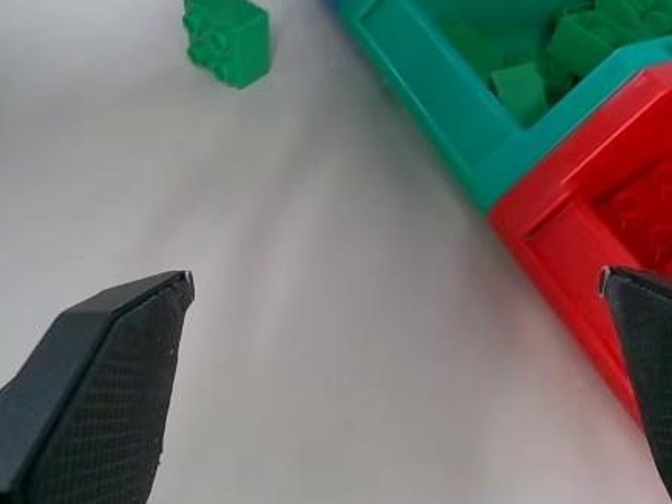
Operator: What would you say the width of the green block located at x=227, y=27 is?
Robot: 0.039 m
